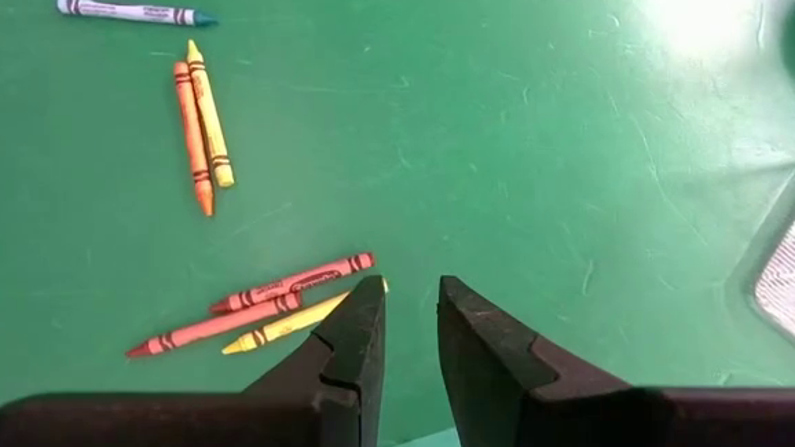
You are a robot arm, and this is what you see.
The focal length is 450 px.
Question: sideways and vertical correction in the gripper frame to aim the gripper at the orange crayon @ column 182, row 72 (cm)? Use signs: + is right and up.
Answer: (-12.3, 4.8)

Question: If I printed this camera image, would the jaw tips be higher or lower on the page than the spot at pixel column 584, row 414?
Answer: higher

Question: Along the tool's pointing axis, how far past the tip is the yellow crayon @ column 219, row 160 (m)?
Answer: 0.149

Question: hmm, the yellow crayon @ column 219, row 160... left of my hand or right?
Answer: left

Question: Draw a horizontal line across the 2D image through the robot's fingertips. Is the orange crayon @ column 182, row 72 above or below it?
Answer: above

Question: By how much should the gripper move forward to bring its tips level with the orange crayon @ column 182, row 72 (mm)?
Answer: 175

